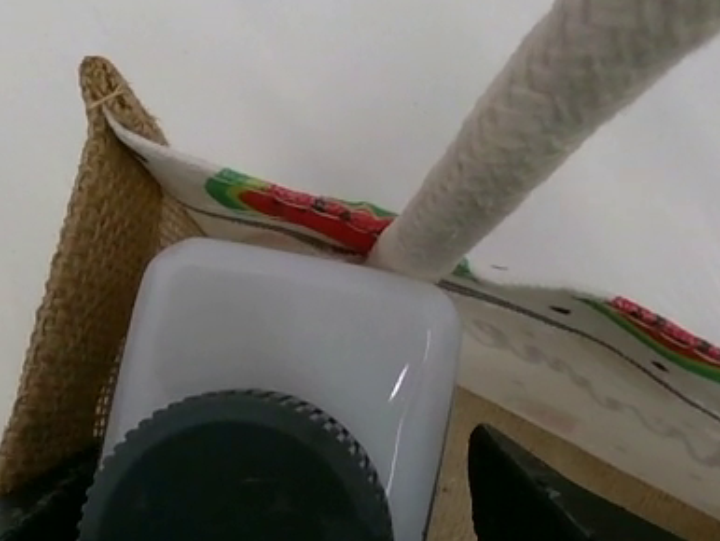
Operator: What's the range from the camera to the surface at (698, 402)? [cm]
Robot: 13cm
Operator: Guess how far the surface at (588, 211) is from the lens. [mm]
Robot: 269mm
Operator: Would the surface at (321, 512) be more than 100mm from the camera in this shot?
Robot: no
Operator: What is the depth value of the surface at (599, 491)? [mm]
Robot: 249mm
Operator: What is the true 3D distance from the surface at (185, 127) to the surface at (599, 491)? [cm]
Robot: 20cm
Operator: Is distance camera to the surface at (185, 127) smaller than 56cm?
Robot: yes
